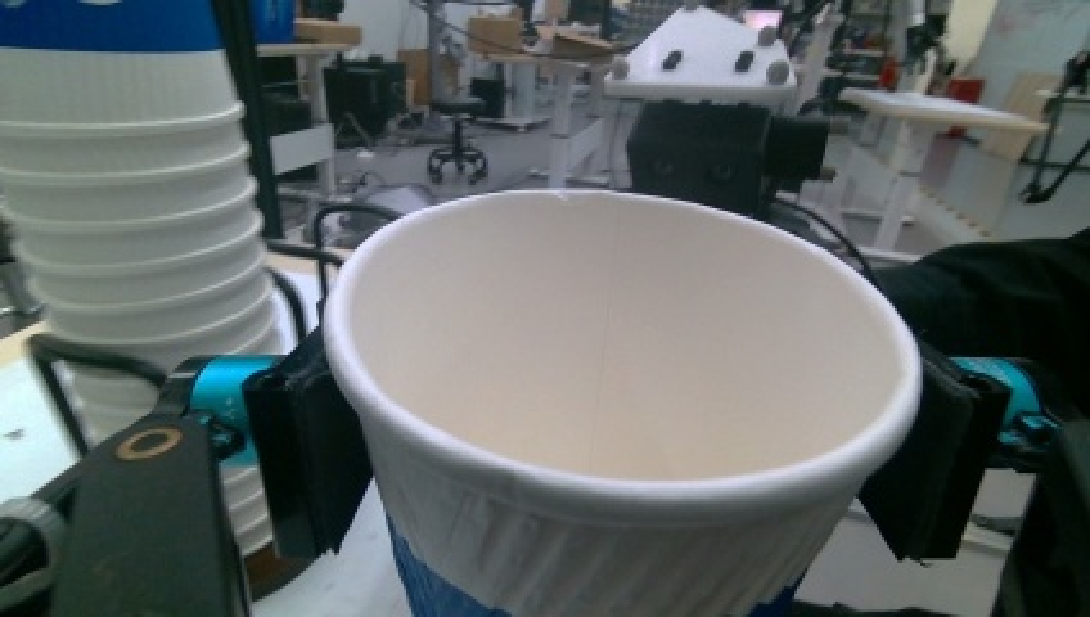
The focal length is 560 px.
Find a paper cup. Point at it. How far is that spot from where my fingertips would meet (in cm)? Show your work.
Where the fingertips would meet: pixel (596, 339), depth ≈ 11.2 cm
Paper cup: pixel (659, 350), depth ≈ 9.9 cm
Ahead = object depth - fingertip depth = 9.9 - 11.2 = -1.3 cm
Right of the fingertips ≈ 1.0 cm
Down from the fingertips ≈ 0.1 cm
Total distance = sqrt(ahead^2 + right^2 + down^2) = sqrt((-1.3)^2 + 1.0^2 + 0.1^2) = 1.6 cm
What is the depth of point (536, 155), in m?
3.774
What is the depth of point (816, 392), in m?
0.079
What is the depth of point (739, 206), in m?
0.168
